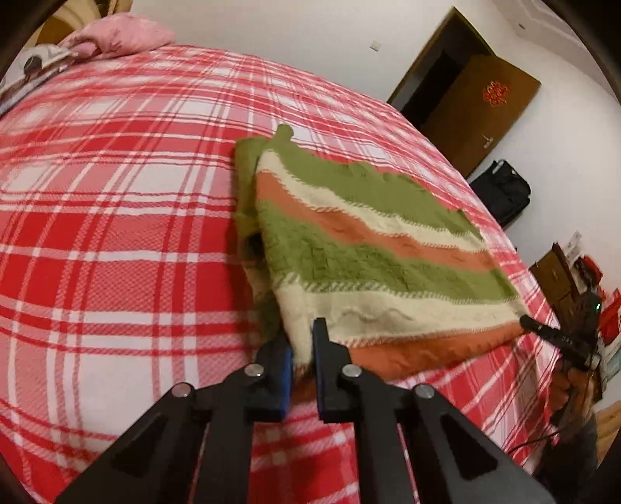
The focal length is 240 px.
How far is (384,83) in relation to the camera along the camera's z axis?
5.610ft

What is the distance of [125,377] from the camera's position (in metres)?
0.08

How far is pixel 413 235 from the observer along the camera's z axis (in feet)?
0.79

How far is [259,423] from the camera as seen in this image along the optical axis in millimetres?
100

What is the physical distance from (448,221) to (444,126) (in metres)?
2.73

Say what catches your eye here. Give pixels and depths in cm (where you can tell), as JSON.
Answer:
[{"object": "small knitted sweater", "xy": [372, 248], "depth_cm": 18.6}, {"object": "brown door", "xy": [477, 112], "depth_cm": 162.1}, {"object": "black bag", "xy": [500, 189], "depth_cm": 155.5}, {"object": "pink pillow", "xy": [120, 32]}]

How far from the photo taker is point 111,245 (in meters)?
0.12

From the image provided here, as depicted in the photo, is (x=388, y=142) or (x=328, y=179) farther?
(x=388, y=142)

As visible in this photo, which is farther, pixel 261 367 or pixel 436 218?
pixel 436 218

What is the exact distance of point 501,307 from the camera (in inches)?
9.63

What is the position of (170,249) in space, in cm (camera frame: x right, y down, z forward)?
(-8.5, -0.9, 13.5)

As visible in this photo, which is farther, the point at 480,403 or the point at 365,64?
the point at 365,64

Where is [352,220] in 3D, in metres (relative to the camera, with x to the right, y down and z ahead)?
(0.044, -0.039, 0.204)

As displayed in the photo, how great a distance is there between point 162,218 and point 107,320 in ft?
0.27

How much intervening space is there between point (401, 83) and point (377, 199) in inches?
96.49

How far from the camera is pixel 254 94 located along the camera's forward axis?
0.36 metres

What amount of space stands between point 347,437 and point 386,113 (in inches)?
45.86

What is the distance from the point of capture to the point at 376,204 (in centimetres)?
25.5
